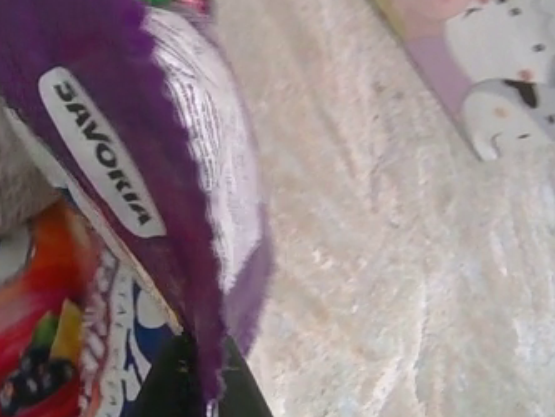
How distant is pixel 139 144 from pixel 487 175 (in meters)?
0.29

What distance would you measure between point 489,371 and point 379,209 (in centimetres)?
8.8

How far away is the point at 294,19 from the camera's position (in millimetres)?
290

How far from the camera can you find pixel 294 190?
10.56 inches

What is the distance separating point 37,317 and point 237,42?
144 millimetres

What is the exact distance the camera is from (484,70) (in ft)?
1.02

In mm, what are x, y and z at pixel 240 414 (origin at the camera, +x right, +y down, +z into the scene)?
(-4, 22, 71)

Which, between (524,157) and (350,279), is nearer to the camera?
(350,279)

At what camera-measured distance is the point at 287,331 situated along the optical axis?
252mm

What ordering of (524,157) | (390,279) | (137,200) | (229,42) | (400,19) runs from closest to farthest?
(137,200), (229,42), (390,279), (400,19), (524,157)

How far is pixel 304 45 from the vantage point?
0.29m

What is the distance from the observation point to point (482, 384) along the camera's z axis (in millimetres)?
306

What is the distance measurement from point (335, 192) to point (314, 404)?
85 millimetres

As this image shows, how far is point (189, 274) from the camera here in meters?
0.08

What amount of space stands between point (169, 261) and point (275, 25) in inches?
8.67

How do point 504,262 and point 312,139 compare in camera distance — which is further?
point 504,262

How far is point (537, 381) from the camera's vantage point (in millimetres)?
328

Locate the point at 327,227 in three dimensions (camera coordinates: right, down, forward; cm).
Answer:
(2.0, 0.7, 27.5)

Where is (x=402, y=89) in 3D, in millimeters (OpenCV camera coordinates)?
(60, -58, 322)

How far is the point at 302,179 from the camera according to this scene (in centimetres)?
27.3

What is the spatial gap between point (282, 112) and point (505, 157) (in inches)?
5.63

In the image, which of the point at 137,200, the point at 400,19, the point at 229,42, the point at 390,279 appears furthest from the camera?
the point at 400,19

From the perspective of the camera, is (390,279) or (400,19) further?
(400,19)
